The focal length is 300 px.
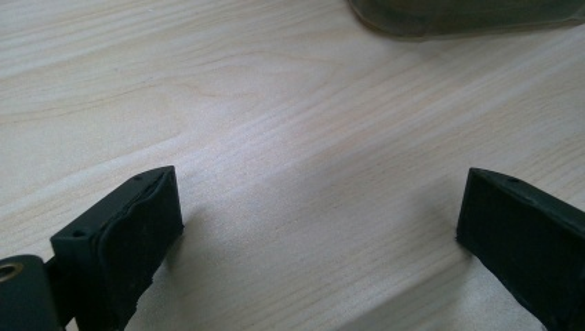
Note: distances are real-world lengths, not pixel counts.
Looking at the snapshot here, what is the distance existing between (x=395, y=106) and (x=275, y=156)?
55 mm

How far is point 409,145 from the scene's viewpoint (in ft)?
0.386

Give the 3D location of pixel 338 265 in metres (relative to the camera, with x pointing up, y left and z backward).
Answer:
(-0.033, -0.015, -0.098)

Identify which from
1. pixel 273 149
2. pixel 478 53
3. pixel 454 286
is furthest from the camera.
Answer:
pixel 478 53

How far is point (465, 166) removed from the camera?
113mm

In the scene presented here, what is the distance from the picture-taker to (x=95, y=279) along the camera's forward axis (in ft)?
0.193

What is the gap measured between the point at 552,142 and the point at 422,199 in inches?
2.41

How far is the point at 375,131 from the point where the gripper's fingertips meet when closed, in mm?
33

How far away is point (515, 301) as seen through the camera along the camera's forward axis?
90mm

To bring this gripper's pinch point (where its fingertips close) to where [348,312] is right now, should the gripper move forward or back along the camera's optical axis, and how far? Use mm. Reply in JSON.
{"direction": "back", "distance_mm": 22}

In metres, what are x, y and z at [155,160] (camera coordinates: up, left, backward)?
(0.002, 0.052, -0.112)

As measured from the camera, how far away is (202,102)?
0.125 meters

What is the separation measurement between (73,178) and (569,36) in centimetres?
22.5

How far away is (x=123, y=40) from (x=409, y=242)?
15.1 centimetres

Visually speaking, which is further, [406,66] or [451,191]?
[406,66]

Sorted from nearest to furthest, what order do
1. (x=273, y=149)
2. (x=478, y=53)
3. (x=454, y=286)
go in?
1. (x=454, y=286)
2. (x=273, y=149)
3. (x=478, y=53)

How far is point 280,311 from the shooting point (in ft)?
0.303

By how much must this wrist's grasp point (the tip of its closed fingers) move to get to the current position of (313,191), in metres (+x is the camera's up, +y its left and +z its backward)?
(-0.002, 0.002, 0.004)

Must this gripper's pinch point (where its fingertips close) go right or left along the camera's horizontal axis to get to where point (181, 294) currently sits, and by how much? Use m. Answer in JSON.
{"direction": "left", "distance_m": 0.045}

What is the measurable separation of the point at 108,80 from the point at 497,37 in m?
0.181

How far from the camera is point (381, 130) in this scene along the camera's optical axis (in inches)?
4.74

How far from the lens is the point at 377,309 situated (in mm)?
92

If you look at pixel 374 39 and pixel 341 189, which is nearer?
pixel 341 189

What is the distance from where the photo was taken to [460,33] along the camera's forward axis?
144mm

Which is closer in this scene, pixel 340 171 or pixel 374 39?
pixel 340 171

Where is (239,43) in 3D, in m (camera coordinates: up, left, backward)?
(0.057, 0.025, -0.139)

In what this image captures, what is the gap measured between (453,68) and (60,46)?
18.3 cm
